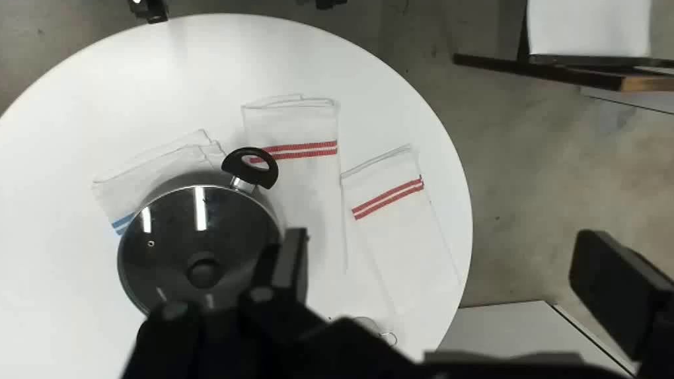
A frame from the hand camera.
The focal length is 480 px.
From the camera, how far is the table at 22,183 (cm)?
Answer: 76.0 centimetres
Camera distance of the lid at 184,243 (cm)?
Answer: 73.5 centimetres
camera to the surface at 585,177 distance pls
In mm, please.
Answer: 1925 millimetres
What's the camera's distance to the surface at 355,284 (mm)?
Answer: 937 millimetres
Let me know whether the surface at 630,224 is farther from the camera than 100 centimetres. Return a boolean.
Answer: true
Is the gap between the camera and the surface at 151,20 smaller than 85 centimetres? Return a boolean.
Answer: true
